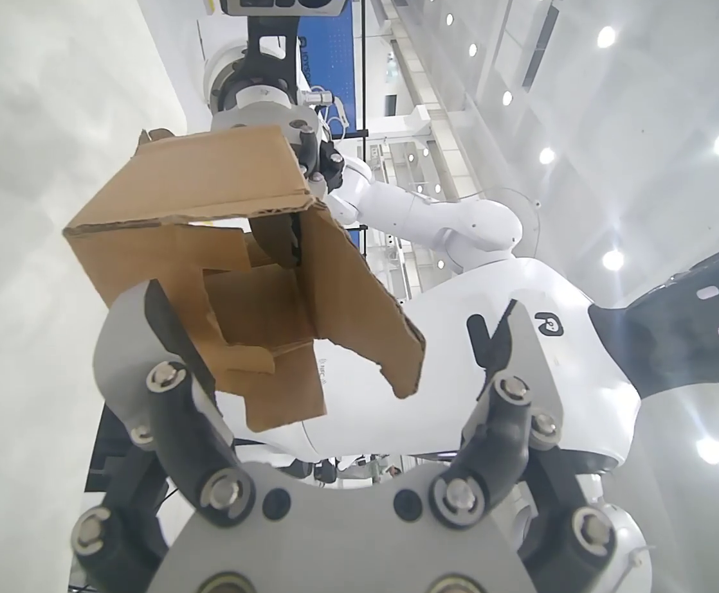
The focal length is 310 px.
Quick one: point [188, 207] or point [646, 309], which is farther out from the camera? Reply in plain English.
Between point [646, 309] and point [188, 207], the object deeper in the scene is point [646, 309].
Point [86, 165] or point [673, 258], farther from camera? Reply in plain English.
Given point [86, 165] and point [673, 258], the farther one from the lens is point [673, 258].
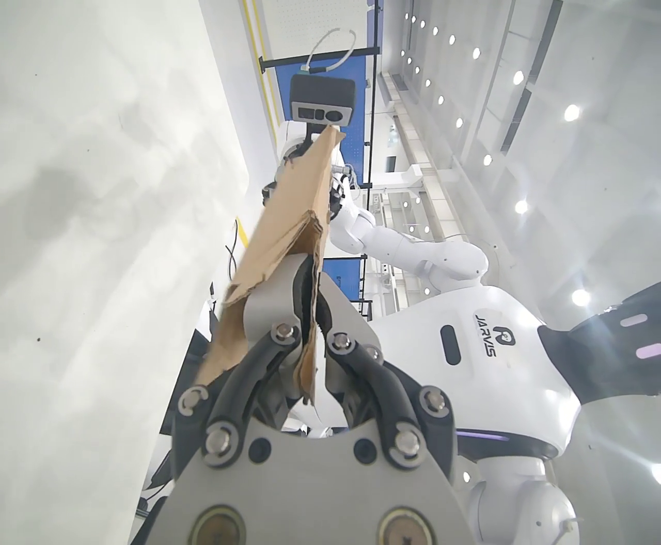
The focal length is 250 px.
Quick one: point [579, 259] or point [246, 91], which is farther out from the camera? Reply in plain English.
Between point [246, 91] and point [579, 259], the object deeper in the scene is point [579, 259].
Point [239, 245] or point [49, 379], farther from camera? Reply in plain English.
Given point [239, 245] and point [49, 379], the farther one from the lens is point [239, 245].
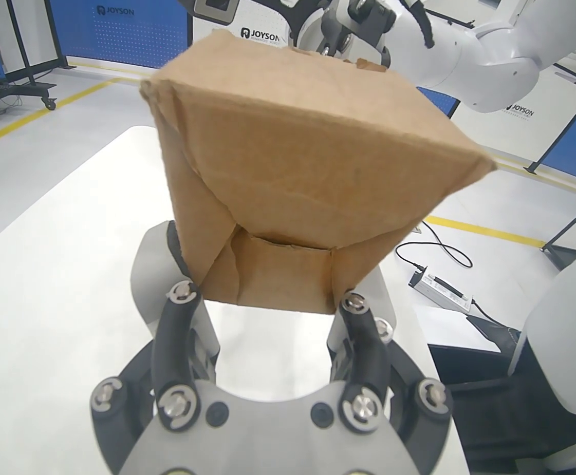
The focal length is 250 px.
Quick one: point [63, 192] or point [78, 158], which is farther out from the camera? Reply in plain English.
Between point [78, 158] and point [63, 192], the object deeper in the scene is point [78, 158].
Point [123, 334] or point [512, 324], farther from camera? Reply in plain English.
Given point [123, 334] and point [512, 324], the farther one from the lens is point [512, 324].
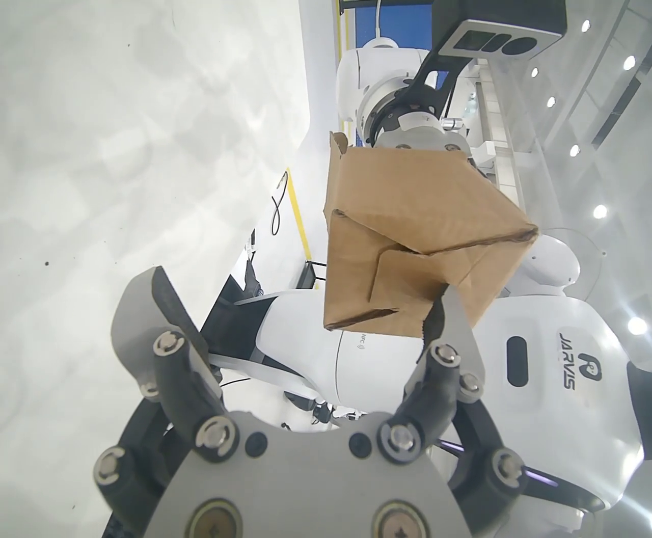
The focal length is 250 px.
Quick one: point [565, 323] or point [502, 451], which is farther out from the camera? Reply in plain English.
Between point [502, 451] and point [565, 323], the object deeper in the scene is point [565, 323].
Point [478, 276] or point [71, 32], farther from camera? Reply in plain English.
Given point [478, 276] and point [71, 32], the farther one from the lens is point [71, 32].
